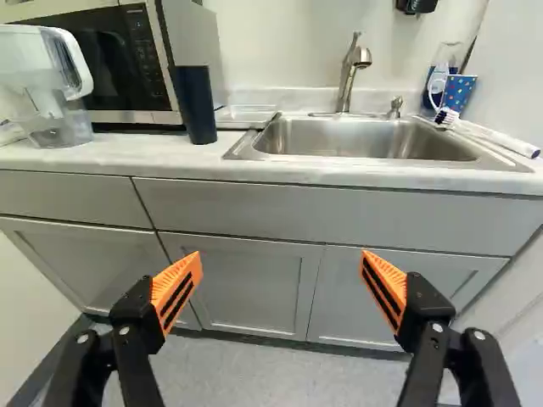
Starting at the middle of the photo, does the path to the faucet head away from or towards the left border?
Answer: away from
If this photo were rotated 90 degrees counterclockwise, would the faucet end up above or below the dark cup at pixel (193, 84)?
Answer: above
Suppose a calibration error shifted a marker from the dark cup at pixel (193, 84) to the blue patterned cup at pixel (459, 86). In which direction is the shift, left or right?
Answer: right
